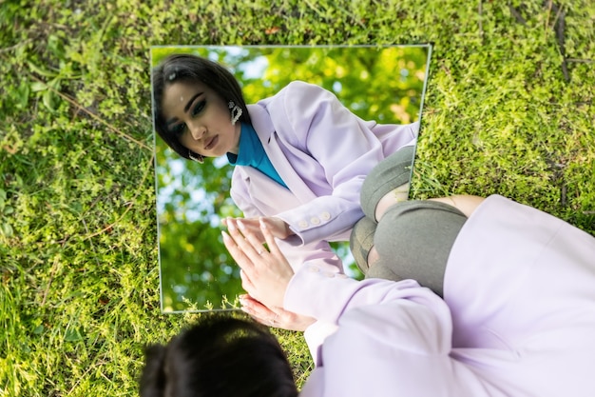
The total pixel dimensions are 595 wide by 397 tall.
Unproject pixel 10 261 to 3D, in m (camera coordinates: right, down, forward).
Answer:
(-0.68, 0.15, 1.23)

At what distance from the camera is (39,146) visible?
117 cm

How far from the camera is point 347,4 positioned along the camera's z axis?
3.90ft

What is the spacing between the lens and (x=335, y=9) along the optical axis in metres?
1.19

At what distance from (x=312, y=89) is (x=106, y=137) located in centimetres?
48

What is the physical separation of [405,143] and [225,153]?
45 cm

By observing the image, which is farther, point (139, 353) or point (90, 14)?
point (139, 353)

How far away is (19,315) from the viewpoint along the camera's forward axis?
1.26 m

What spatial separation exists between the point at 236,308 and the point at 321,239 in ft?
0.98

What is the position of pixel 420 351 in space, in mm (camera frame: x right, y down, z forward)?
(192, 238, 809)

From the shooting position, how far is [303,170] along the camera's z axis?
4.07 feet

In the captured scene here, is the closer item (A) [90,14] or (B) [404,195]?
(A) [90,14]

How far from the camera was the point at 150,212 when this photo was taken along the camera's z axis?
4.12 feet

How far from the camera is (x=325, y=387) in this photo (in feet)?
2.80

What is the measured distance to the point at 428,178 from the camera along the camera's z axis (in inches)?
53.2

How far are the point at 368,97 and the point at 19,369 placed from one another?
1081 millimetres

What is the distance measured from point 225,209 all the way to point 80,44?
48 cm

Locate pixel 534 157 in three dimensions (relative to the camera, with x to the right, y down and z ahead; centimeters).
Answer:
(62, -11, 136)

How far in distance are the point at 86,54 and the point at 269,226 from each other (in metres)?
0.55

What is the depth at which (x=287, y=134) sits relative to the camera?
1210 mm
